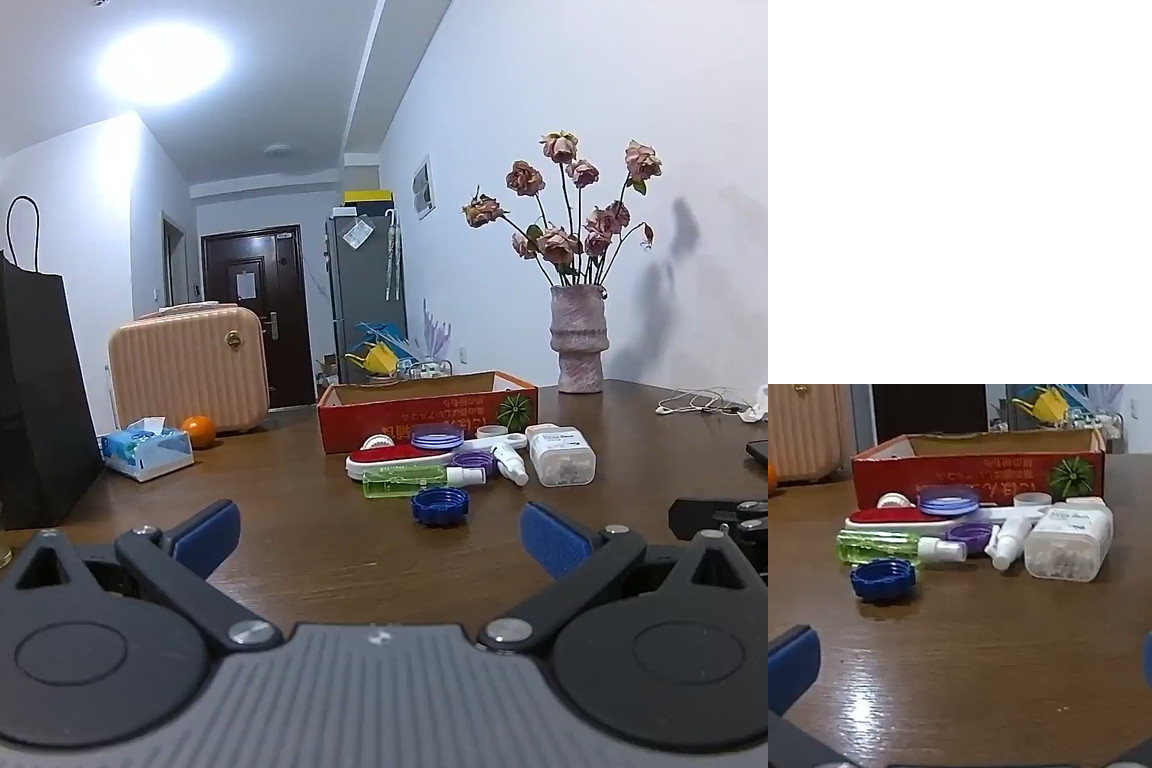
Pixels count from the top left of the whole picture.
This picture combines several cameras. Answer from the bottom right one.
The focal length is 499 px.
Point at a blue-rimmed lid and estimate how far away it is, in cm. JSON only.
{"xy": [948, 502], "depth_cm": 52.3}
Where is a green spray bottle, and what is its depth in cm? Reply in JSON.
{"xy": [881, 546], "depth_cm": 46.3}
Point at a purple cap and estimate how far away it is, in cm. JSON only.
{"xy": [969, 534], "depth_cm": 49.1}
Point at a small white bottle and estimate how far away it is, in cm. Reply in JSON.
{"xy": [1009, 541], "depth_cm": 45.0}
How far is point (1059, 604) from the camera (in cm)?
37.3
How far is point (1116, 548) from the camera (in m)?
0.476
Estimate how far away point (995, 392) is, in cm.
507.0
